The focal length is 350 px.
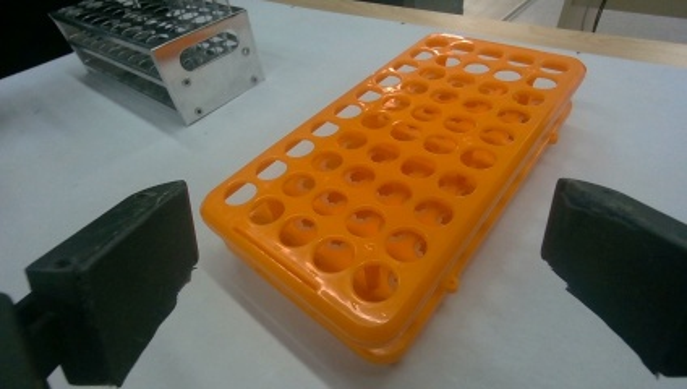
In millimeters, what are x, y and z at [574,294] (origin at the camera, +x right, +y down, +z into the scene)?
(51, 22, 77)

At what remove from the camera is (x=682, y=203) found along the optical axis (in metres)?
0.208

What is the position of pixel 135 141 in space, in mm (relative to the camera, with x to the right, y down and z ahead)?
(-194, -49, 327)

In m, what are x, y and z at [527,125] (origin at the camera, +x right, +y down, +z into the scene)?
(0.104, -0.039, 0.197)

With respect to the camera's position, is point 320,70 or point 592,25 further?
point 592,25

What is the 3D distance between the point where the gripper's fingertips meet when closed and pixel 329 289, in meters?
0.045

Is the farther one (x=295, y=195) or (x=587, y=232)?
(x=295, y=195)

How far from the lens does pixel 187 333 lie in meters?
0.187

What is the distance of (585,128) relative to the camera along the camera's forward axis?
0.869 ft

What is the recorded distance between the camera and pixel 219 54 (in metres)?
0.336

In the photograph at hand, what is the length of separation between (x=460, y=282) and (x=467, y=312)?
0.65 inches

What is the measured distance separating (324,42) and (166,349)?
373mm

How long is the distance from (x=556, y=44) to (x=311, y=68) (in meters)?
0.282

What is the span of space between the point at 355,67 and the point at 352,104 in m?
0.160

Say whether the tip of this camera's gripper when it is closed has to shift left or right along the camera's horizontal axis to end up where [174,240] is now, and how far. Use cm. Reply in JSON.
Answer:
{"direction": "left", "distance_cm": 4.6}

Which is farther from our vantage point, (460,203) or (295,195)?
(295,195)

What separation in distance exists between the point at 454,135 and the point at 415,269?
9.1 centimetres

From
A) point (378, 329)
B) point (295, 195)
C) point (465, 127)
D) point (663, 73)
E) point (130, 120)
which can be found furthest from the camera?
point (130, 120)

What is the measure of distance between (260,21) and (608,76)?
439 mm

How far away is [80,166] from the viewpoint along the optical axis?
30.9 centimetres

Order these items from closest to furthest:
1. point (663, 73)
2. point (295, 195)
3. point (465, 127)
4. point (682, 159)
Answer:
point (295, 195)
point (465, 127)
point (682, 159)
point (663, 73)

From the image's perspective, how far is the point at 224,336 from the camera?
18.4 cm

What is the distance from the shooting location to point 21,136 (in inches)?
14.04

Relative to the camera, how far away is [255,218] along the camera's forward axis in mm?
177

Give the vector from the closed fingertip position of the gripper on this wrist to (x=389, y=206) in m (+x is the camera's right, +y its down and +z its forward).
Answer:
(0.013, -0.001, 0.056)

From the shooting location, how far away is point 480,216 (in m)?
0.162

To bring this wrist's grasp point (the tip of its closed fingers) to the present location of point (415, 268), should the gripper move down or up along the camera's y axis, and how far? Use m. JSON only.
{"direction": "down", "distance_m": 0.024}
